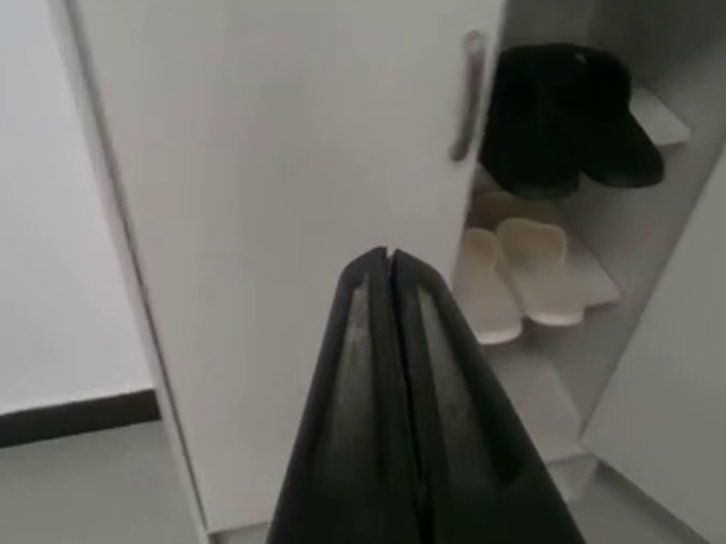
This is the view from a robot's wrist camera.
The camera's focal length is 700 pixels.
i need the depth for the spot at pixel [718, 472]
721 millimetres
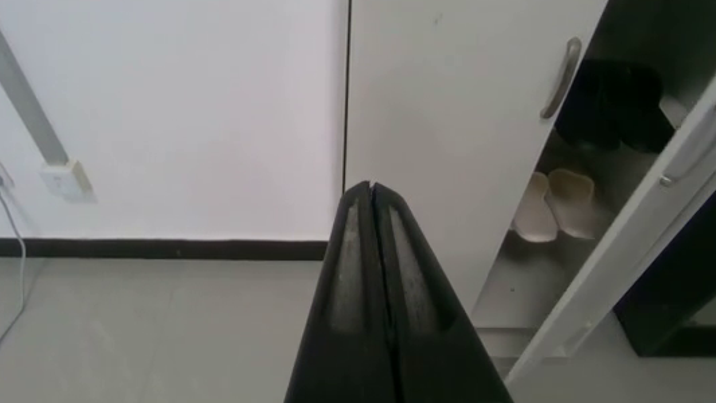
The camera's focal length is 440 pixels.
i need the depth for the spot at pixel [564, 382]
923 millimetres
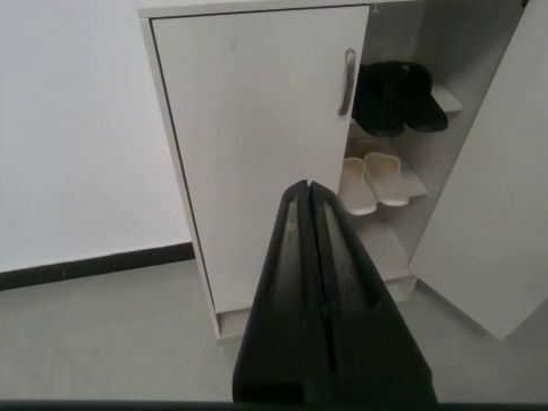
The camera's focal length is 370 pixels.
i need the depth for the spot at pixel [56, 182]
812 millimetres
